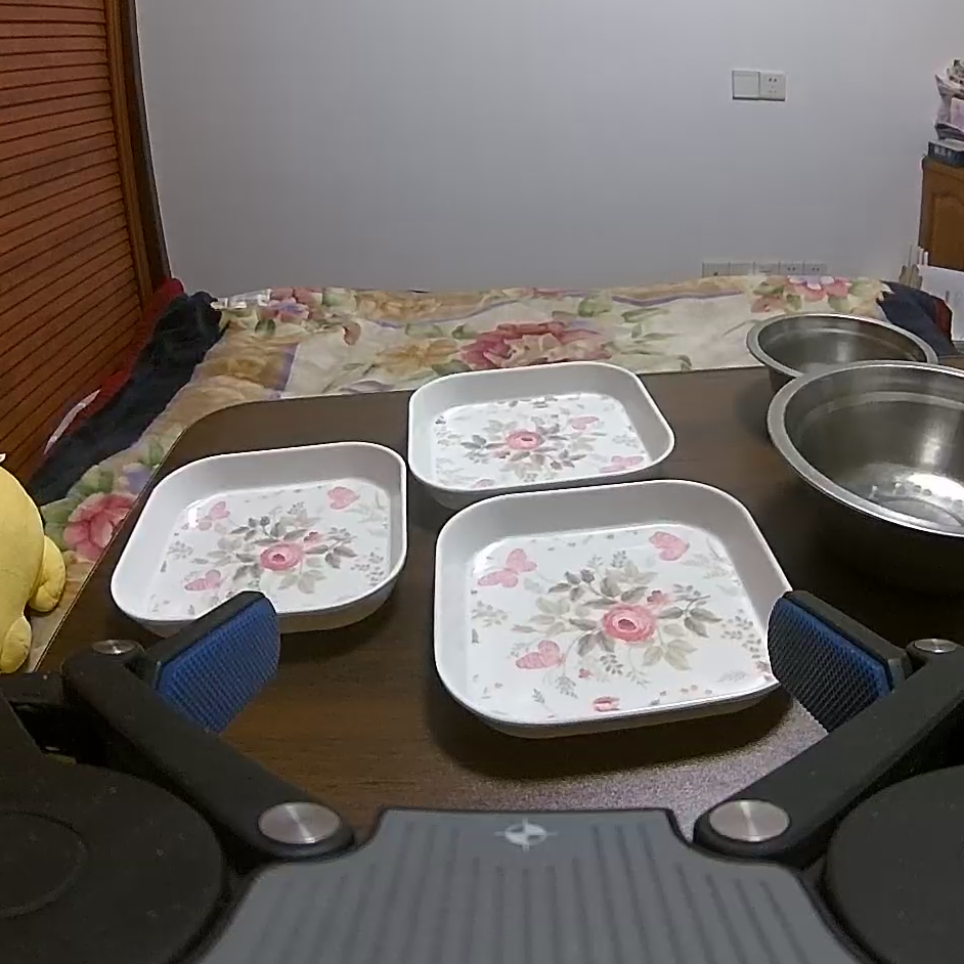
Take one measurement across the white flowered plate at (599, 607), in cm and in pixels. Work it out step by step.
Physical span ≈ 15.2 cm
Edges: (434, 624), (786, 590)
Span in pixels = sqrt((786 - 434)^2 + (624 - 590)^2) = 354 px
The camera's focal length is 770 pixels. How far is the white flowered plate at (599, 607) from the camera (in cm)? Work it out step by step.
Depth = focal length * physical span / span in pixels = 770 * 15.2 / 354 = 33.1 cm
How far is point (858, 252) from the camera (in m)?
2.354
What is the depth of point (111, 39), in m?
1.110
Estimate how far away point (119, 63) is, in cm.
113.9
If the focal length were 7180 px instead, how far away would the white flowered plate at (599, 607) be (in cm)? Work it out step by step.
Depth = focal length * physical span / span in pixels = 7180 * 15.2 / 354 = 308.3 cm
